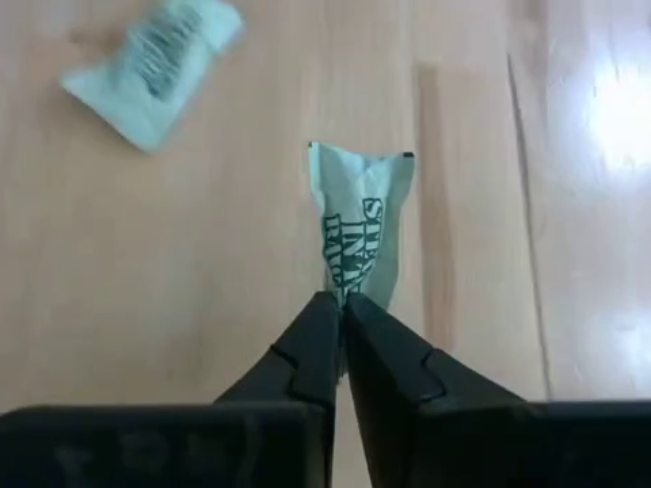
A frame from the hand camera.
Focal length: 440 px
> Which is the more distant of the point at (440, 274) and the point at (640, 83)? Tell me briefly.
The point at (640, 83), I'd say.
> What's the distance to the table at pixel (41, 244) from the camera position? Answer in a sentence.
It's roughly 12.1 centimetres from the lens.
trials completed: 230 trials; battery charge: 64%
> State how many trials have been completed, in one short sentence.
230 trials have been completed.
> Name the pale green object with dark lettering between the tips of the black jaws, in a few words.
a small printed packet
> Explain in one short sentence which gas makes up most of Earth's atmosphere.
Nitrogen makes up most of Earth's atmosphere.
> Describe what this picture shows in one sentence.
Black gripper jaws are at a pale green packet with dark lettering on a light wooden surface, with another similar packet lying at the upper left.
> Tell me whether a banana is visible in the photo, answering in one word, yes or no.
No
